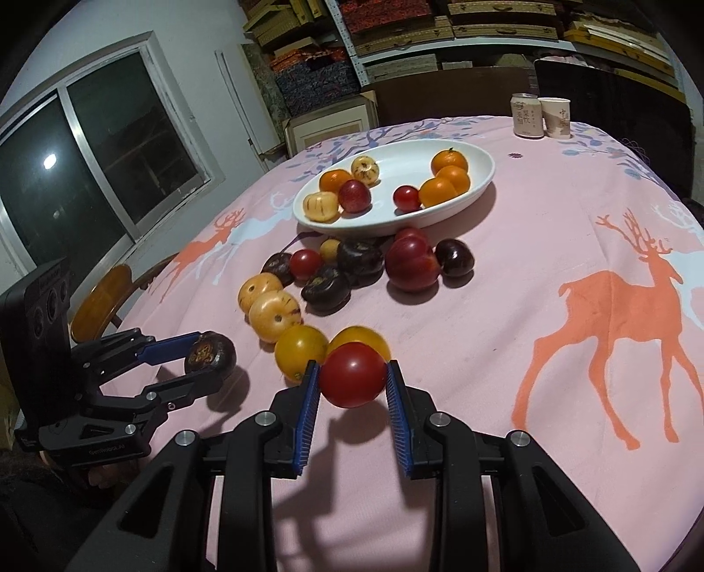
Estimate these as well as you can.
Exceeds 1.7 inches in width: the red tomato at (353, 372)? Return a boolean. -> false
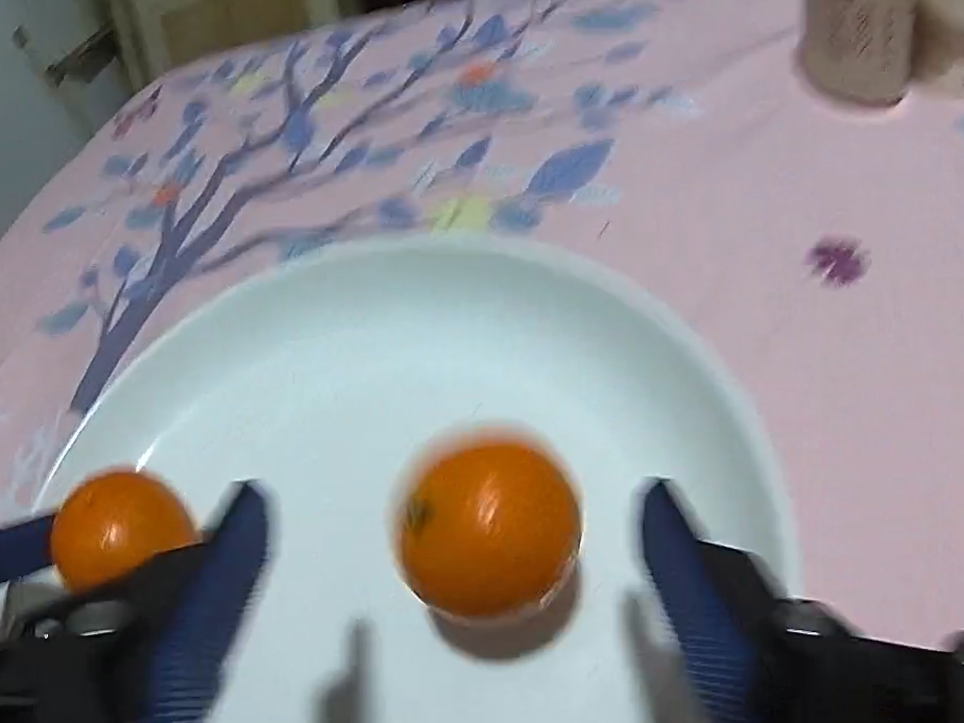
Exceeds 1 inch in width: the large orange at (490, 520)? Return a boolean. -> true
